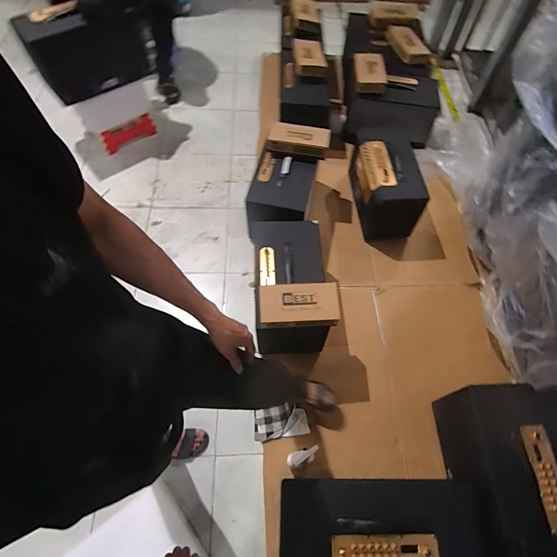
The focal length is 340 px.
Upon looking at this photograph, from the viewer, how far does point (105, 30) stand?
1.55 metres

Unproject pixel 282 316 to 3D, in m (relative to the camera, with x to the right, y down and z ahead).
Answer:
(0.016, 0.136, 1.137)

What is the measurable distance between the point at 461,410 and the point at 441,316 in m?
0.53

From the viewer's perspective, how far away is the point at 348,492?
0.90 metres

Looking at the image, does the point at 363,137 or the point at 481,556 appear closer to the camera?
the point at 481,556

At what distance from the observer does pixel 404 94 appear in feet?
5.82

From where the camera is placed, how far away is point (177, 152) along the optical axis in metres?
1.98

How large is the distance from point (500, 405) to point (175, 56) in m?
2.50

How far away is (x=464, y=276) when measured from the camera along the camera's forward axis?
61.25 inches

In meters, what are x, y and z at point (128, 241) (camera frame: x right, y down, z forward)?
(-0.192, -0.044, 0.462)

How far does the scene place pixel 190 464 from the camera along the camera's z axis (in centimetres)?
118.1

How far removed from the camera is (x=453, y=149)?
198.8 centimetres

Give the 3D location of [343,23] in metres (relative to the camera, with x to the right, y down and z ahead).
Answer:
(0.441, -1.659, 2.391)

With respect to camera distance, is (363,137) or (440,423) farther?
(363,137)

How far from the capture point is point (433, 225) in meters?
1.67

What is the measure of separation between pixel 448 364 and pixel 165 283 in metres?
1.41

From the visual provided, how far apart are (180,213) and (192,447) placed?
106.7cm

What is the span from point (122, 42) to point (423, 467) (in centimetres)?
204.7

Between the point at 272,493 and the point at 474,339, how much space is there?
1065mm

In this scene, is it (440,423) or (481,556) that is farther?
(440,423)

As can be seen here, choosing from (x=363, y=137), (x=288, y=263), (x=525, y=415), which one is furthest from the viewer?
(x=363, y=137)

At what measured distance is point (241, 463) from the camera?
119.1 centimetres

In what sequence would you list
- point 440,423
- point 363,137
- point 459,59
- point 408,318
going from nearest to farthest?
1. point 440,423
2. point 408,318
3. point 363,137
4. point 459,59
